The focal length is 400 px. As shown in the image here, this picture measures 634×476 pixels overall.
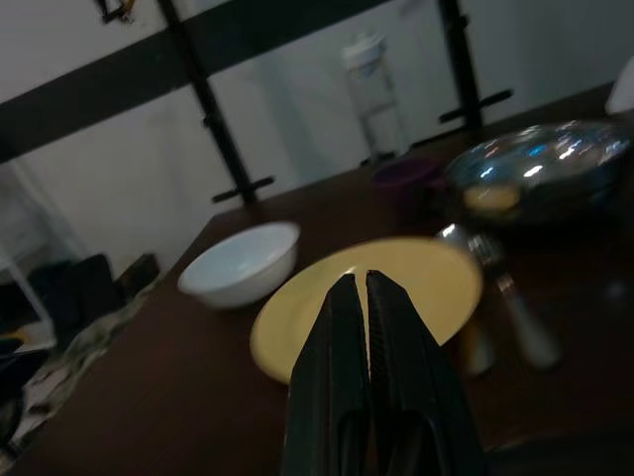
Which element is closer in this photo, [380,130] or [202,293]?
[202,293]

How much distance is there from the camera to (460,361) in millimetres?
268

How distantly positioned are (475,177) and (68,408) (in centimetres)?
49.0

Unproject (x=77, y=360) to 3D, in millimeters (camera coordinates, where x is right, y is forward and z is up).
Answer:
(-646, 1090, -354)

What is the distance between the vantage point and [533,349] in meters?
0.254

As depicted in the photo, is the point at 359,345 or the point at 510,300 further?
the point at 510,300

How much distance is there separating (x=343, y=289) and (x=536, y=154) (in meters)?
0.408

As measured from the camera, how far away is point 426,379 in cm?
7.1

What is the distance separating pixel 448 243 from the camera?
397mm

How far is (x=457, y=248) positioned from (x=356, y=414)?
0.344m

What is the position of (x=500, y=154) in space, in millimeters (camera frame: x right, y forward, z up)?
(205, 440, 84)

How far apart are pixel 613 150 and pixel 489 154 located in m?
0.115

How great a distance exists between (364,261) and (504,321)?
0.180 meters

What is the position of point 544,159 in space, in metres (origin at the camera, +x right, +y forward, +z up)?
(0.238, 0.414, 0.074)

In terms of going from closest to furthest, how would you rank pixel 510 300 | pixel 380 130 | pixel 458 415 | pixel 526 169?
pixel 458 415 < pixel 510 300 < pixel 526 169 < pixel 380 130

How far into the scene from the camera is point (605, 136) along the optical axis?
14.74 inches

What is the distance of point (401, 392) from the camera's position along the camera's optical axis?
6.8cm

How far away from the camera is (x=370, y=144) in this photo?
688 millimetres

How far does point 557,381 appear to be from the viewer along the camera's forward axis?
0.230 meters

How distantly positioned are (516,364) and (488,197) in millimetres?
166

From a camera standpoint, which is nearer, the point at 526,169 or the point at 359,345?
the point at 359,345

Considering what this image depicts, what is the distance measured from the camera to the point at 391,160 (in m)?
0.683

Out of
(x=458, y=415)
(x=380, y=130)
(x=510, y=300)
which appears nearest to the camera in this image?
(x=458, y=415)
